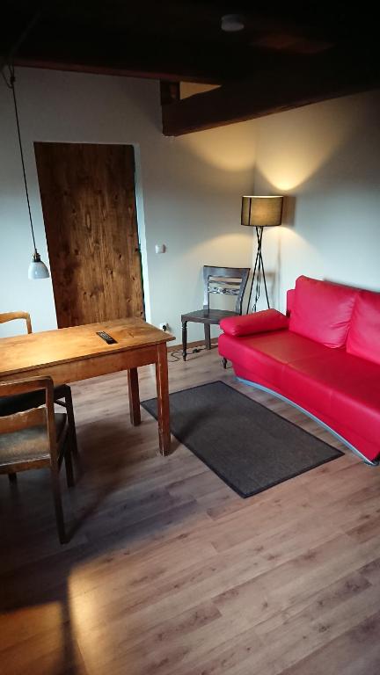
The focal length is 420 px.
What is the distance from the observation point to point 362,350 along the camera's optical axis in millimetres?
3111

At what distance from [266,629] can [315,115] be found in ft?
12.3

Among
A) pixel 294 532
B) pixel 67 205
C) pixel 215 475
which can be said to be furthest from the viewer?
pixel 67 205

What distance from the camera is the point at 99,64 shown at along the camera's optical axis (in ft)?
9.08

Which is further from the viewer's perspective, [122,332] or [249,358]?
[249,358]

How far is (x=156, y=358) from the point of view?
2.47 metres

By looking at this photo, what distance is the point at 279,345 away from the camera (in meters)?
3.41

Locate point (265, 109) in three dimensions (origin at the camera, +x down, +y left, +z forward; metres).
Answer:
(-1.50, -0.49, 2.77)

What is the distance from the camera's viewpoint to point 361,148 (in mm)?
3318

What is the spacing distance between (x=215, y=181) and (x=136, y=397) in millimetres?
2533

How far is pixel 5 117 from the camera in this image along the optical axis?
3270 millimetres

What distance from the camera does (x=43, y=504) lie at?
2312mm

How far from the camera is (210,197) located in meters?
4.36

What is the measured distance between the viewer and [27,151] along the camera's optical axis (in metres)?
3.42

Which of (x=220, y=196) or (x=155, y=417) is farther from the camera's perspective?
(x=220, y=196)

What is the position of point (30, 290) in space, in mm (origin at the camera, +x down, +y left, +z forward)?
(-413, 1401, 3693)

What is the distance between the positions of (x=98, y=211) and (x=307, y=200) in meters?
1.96

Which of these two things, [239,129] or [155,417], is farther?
[239,129]

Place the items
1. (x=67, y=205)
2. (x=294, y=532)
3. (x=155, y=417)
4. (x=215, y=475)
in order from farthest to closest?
1. (x=67, y=205)
2. (x=155, y=417)
3. (x=215, y=475)
4. (x=294, y=532)

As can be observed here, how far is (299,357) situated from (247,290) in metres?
1.81

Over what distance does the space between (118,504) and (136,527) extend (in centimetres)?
21

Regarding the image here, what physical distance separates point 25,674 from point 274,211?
145 inches

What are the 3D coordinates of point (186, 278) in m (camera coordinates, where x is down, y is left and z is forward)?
(-0.63, 0.04, 4.44)
